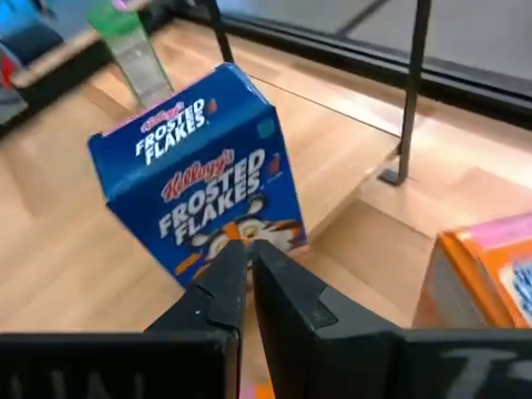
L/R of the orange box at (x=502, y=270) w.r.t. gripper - Right.
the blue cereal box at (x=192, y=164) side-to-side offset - Left by 2.2 cm.
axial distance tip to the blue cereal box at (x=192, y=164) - 4.5 cm.
